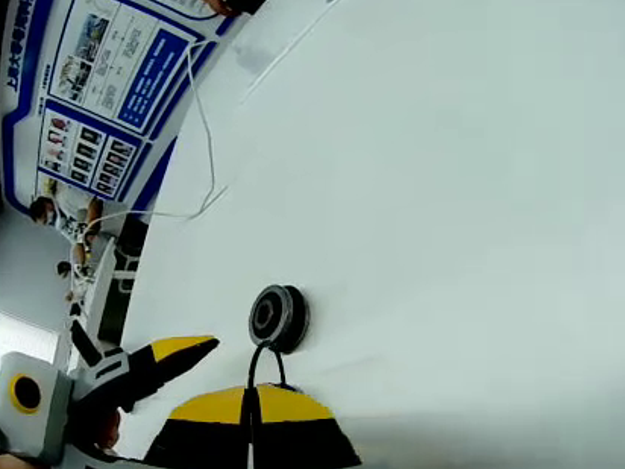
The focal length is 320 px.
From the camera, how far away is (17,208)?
116.34 inches

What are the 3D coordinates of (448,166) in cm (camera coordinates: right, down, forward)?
(7.5, -3.6, 16.2)

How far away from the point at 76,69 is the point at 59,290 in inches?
106.12

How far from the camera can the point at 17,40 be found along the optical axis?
1.392m

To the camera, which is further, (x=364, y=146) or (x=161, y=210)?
(x=161, y=210)

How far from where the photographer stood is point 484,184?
141 mm

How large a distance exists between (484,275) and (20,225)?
471.9 centimetres

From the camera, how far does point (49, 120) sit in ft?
7.041

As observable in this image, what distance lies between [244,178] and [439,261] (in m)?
0.271

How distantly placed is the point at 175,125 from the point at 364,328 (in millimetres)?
2825

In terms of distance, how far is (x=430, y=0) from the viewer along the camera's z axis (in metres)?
0.216

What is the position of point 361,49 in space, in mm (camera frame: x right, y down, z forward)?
(55, -178, 274)

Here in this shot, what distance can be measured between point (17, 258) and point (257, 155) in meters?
4.319

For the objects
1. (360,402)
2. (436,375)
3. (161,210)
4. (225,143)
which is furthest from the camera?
(161,210)

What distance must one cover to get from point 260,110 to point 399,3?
0.806 ft

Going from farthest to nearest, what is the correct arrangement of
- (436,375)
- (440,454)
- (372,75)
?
(372,75) → (436,375) → (440,454)

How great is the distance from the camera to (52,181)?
9.071 feet

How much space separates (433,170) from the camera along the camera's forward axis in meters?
0.169

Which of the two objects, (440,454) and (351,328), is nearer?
(440,454)

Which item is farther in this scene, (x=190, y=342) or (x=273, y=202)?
(x=273, y=202)

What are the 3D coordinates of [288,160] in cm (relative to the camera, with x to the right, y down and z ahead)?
(-2.1, -7.1, 30.2)

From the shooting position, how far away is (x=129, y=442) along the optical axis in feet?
1.138

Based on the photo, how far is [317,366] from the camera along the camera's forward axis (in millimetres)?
177
